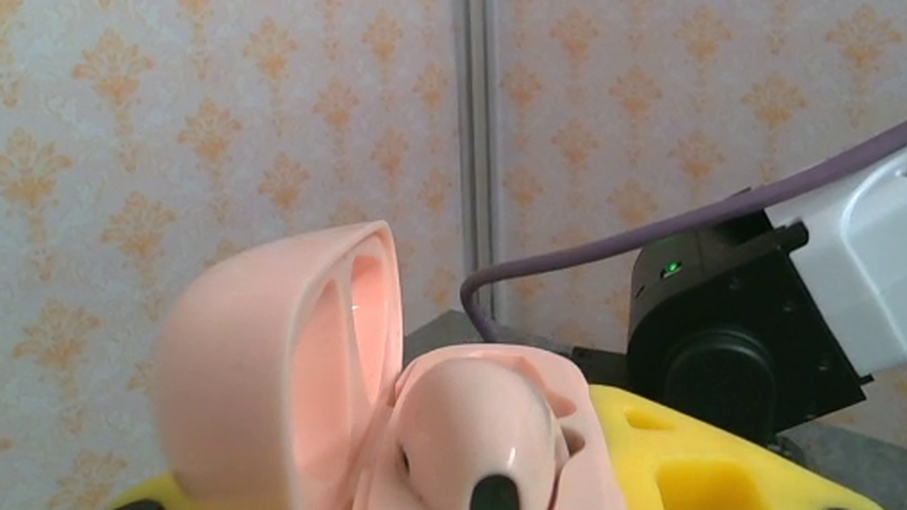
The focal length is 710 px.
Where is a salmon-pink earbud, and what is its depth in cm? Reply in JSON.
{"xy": [478, 428], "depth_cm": 6.0}
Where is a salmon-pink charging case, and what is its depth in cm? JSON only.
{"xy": [276, 389], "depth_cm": 5.2}
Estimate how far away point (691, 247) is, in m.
0.247
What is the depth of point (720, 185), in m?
0.714
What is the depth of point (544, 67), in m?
0.804
